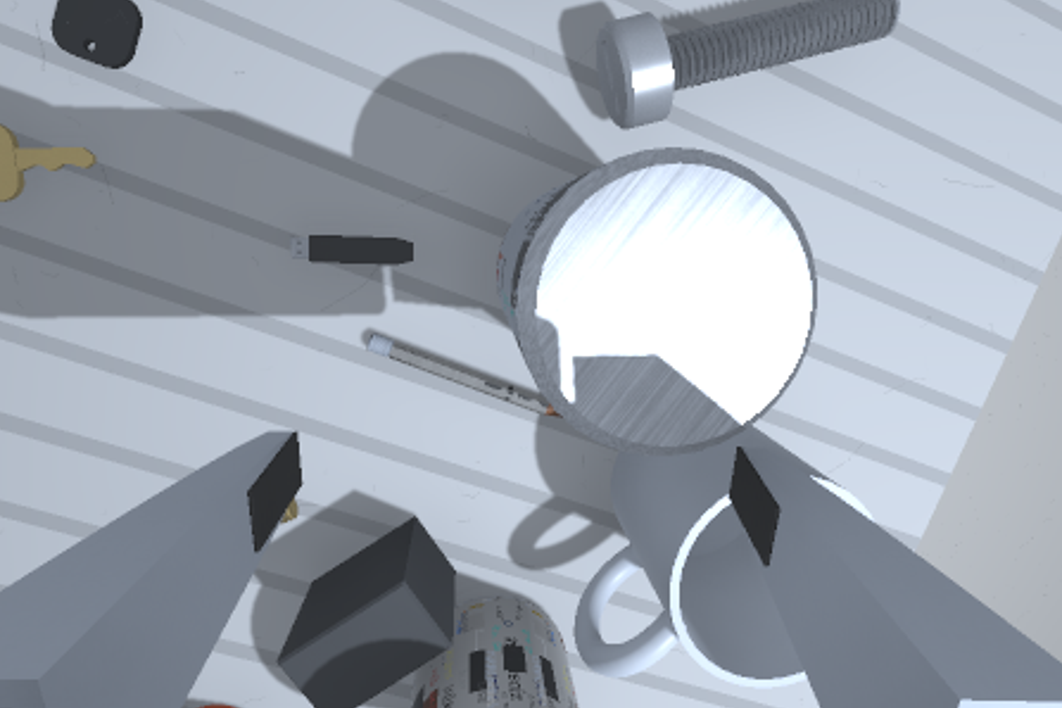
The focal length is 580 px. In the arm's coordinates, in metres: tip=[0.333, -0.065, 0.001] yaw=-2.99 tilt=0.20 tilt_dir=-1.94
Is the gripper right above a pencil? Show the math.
Pencil: at (459, 374)
Where the gripper would land: (498, 371)
Offset right in the picture ≈ -0.016 m
Offset up in the picture ≈ 0.000 m
Picture right, in the arm's axes = (cos(yaw), sin(yaw)) = (cos(-2.99), sin(-2.99)) = (-0.989, -0.151)
Picture up, in the arm's axes = (-sin(yaw), cos(yaw)) = (0.151, -0.989)
Move = offset right × picture right + offset up × picture up = -0.016 × (-0.989, -0.151) + 0.000 × (0.151, -0.989) = (0.016, 0.002) m
Goal = tip + move = (0.333, -0.065) + (0.016, 0.002) = (0.349, -0.063) m
Distance to move = √(0.016² + 0.002²) = 0.016 m
Lined up (within 0.02 m)? 0.016 < 0.02, so yes
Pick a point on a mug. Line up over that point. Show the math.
Mug: at (711, 571)
Where the gripper would land: (498, 371)
Offset right in the picture ≈ 0.093 m
Offset up in the picture ≈ -0.084 m
Picture right, in the arm's axes = (cos(yaw), sin(yaw)) = (cos(-2.99), sin(-2.99)) = (-0.989, -0.151)
Picture up, in the arm's axes = (-sin(yaw), cos(yaw)) = (0.151, -0.989)
Move = offset right × picture right + offset up × picture up = 0.093 × (-0.989, -0.151) + (-0.084) × (0.151, -0.989) = (-0.105, 0.069) m
Goal = tip + move = (0.333, -0.065) + (-0.105, 0.069) = (0.228, 0.004) m
Distance to move = √((-0.105)² + 0.069²) = 0.126 m
Lined up before the move (within 0.02 m)? 0.126 ≥ 0.02, so no
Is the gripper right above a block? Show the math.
Block: at (371, 621)
Where the gripper would land: (498, 371)
Offset right in the picture ≈ -0.044 m
Offset up in the picture ≈ -0.077 m
Picture right, in the arm's axes = (cos(yaw), sin(yaw)) = (cos(-2.99), sin(-2.99)) = (-0.989, -0.151)
Picture up, in the arm's axes = (-sin(yaw), cos(yaw)) = (0.151, -0.989)
Move = offset right × picture right + offset up × picture up = -0.044 × (-0.989, -0.151) + (-0.077) × (0.151, -0.989) = (0.032, 0.083) m
Goal = tip + move = (0.333, -0.065) + (0.032, 0.083) = (0.365, 0.018) m
Distance to move = √(0.032² + 0.083²) = 0.089 m
Lined up (within 0.02 m)? 0.089 ≥ 0.02, so no
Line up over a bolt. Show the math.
Bolt: at (728, 48)
Where the gripper would land: (498, 371)
Offset right in the picture ≈ 0.078 m
Offset up in the picture ≈ 0.126 m
Picture right, in the arm's axes = (cos(yaw), sin(yaw)) = (cos(-2.99), sin(-2.99)) = (-0.989, -0.151)
Picture up, in the arm's axes = (-sin(yaw), cos(yaw)) = (0.151, -0.989)
Move = offset right × picture right + offset up × picture up = 0.078 × (-0.989, -0.151) + 0.126 × (0.151, -0.989) = (-0.058, -0.136) m
Goal = tip + move = (0.333, -0.065) + (-0.058, -0.136) = (0.275, -0.201) m
Distance to move = √((-0.058)² + (-0.136)²) = 0.148 m
Lined up before the move (within 0.02 m)? 0.148 ≥ 0.02, so no
